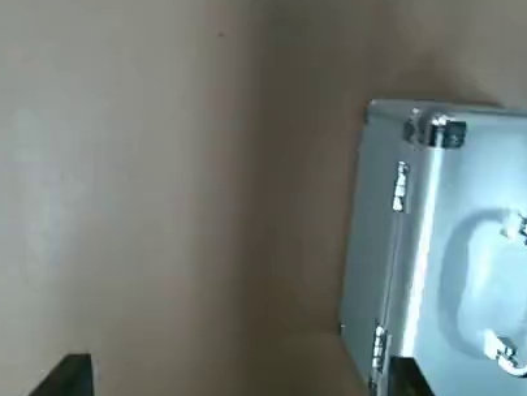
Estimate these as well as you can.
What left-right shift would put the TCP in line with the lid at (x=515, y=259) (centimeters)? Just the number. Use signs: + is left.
-18.3
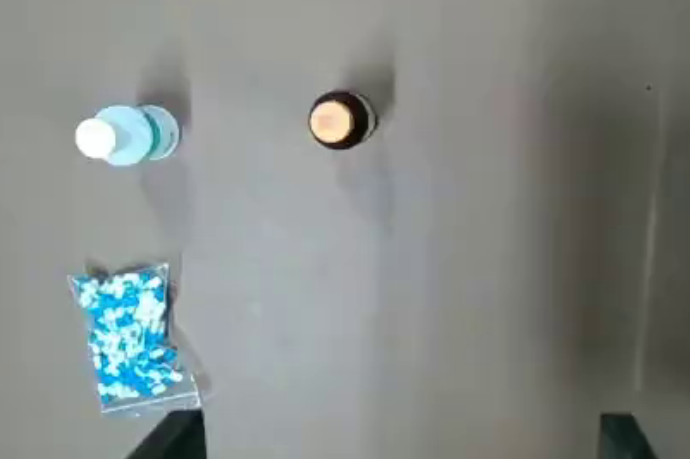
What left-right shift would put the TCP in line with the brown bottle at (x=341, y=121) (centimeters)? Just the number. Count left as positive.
6.8
